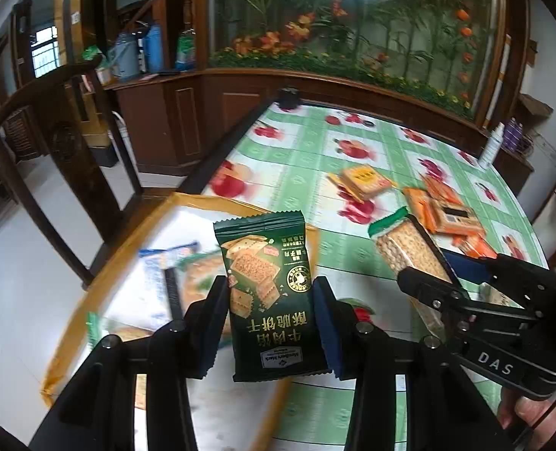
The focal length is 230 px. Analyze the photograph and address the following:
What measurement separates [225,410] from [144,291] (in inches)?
5.48

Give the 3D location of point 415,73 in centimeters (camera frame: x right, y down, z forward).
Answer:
(79.9, -86.5, 95.6)

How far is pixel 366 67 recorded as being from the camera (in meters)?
1.006

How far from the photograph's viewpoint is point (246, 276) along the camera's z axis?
0.116 m

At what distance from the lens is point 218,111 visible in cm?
128.3

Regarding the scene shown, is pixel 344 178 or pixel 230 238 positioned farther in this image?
pixel 344 178

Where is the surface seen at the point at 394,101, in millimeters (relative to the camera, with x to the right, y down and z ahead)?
(643, -674, 1032)

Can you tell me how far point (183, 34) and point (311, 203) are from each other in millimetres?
1359

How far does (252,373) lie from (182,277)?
0.130 metres

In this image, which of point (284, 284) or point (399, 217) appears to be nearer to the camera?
point (284, 284)

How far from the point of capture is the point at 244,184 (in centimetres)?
35.1

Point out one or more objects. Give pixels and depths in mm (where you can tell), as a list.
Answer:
- dark green cracker packet (268, 296): 113 mm
- wooden chair (43, 125)
- yellow-rimmed white tray (120, 273): 197 mm
- white bottle (491, 146)

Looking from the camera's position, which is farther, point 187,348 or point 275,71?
point 275,71

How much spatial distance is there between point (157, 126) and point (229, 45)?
0.667 meters

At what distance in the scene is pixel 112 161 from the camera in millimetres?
1566

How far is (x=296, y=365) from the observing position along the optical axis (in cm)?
10.1

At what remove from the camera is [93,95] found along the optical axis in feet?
3.711

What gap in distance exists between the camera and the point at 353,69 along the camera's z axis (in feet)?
3.382
